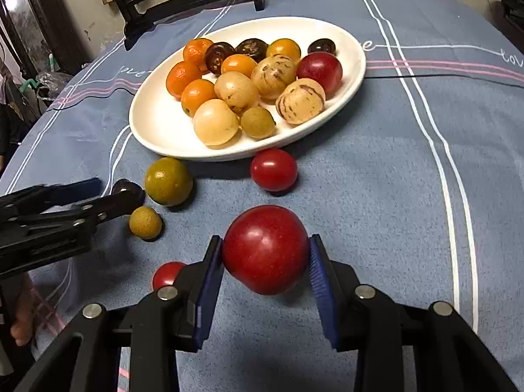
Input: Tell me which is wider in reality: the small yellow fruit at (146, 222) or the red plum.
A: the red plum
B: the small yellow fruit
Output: A
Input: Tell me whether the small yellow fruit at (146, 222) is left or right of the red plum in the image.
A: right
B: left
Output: B
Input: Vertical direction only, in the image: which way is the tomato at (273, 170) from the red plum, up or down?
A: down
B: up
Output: B
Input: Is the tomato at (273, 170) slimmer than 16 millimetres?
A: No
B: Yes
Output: A
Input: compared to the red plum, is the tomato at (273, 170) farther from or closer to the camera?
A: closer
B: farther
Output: B
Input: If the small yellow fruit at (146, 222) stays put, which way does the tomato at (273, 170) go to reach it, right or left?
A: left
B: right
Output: A
